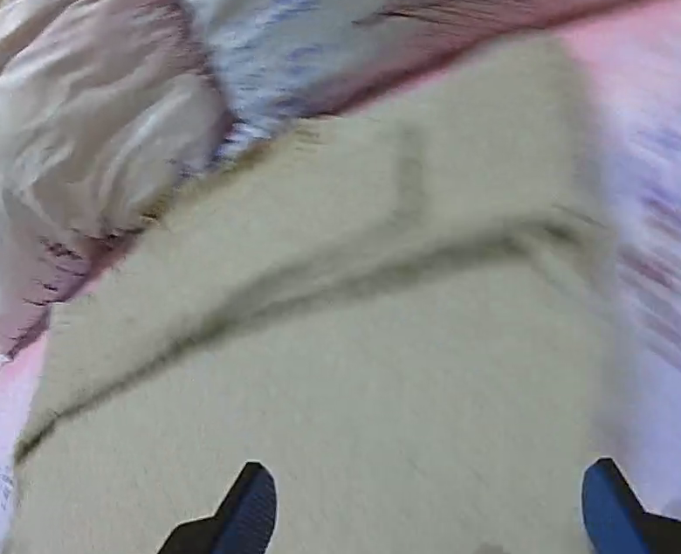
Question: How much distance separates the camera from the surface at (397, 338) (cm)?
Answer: 21.9 centimeters.

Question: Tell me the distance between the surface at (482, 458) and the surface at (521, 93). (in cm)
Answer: 20.0 centimeters.

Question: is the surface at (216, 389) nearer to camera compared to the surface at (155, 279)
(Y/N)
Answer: Y.

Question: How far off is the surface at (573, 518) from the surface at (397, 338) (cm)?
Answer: 10.8 centimeters.

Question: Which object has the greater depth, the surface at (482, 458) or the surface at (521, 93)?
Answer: The surface at (521, 93).

